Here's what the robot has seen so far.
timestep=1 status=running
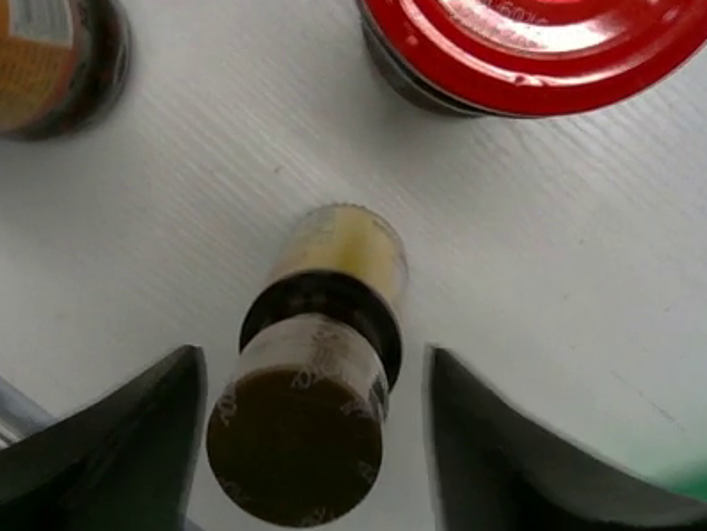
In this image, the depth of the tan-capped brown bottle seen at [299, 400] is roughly 10.6 cm.
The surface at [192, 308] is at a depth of 26.1 cm.
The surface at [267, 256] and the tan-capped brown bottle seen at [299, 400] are 15.4 cm apart.
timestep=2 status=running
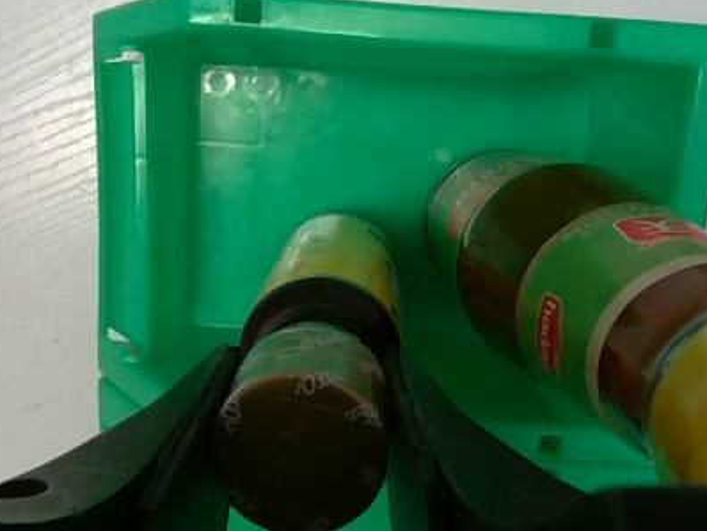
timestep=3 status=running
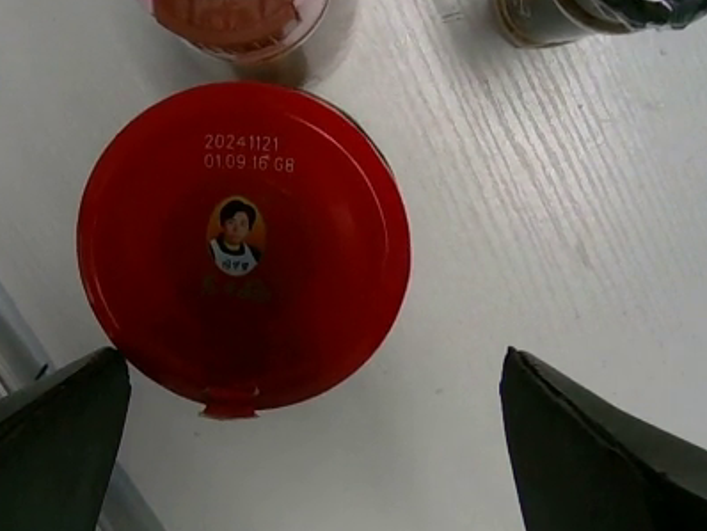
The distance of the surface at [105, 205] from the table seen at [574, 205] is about 18.6 cm.
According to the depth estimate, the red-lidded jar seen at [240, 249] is 14.1 cm from the camera.
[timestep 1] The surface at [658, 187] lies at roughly 24.5 cm from the camera.
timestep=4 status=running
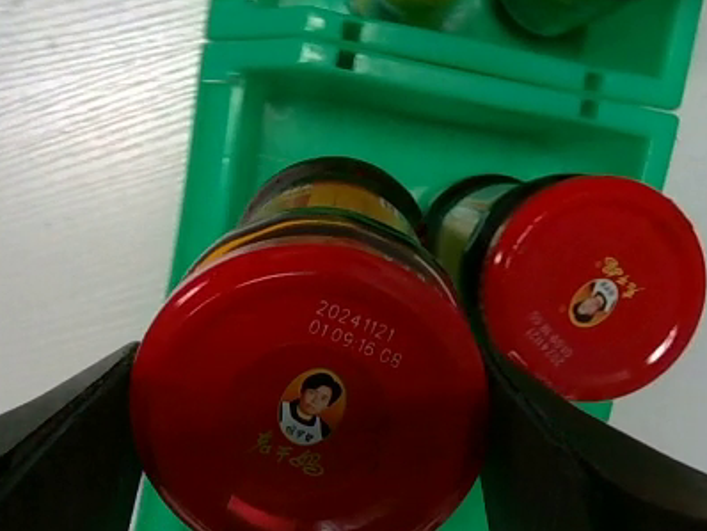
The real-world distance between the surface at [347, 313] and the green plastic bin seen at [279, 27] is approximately 16.3 cm.
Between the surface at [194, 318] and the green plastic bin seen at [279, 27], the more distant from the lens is the green plastic bin seen at [279, 27].
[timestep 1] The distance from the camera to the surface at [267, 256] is 25.6 cm.
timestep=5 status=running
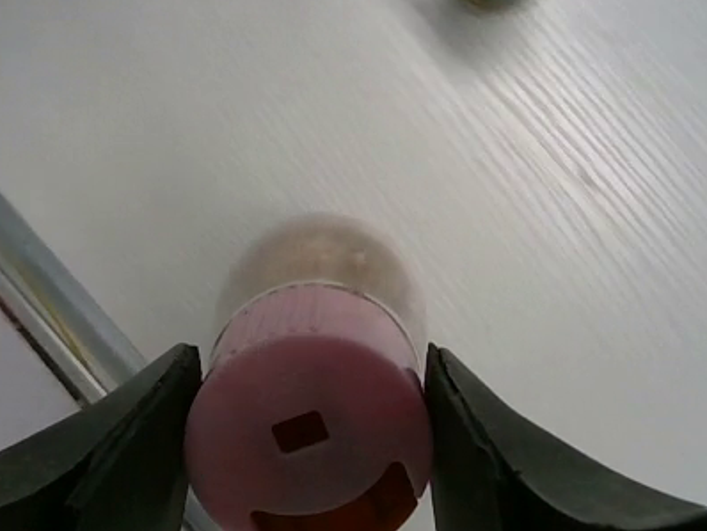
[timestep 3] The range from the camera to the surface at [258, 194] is 13.9 cm.
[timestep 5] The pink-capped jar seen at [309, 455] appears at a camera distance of 12.8 cm.
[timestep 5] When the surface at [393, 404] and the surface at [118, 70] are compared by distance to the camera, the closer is the surface at [393, 404].
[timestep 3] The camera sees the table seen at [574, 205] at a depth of 26.8 cm.
